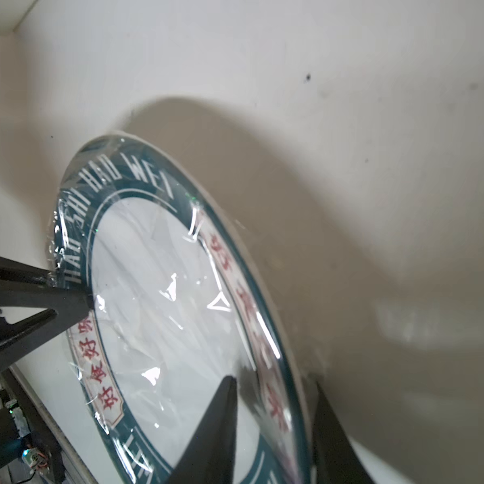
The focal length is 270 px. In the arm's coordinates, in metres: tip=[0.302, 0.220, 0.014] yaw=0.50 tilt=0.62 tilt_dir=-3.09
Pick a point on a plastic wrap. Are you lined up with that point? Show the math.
Plastic wrap: at (179, 326)
Going straight down, the gripper lands at: (263, 393)
Error right in the picture ≈ -0.042 m
Error up in the picture ≈ 0.011 m
Picture right, in the arm's axes = (cos(yaw), sin(yaw)) = (cos(0.50), sin(0.50)) = (0.878, 0.479)
Picture up, in the arm's axes = (-sin(yaw), cos(yaw)) = (-0.479, 0.878)
Move = error right × picture right + error up × picture up = -0.042 × (0.878, 0.479) + 0.011 × (-0.479, 0.878) = (-0.042, -0.010) m
New position = tip + move = (0.302, 0.220) + (-0.042, -0.010) = (0.260, 0.210) m
Length of the move = √((-0.042)² + (-0.010)²) = 0.043 m
Lined up (within 0.02 m)? 0.043 ≥ 0.02, so no
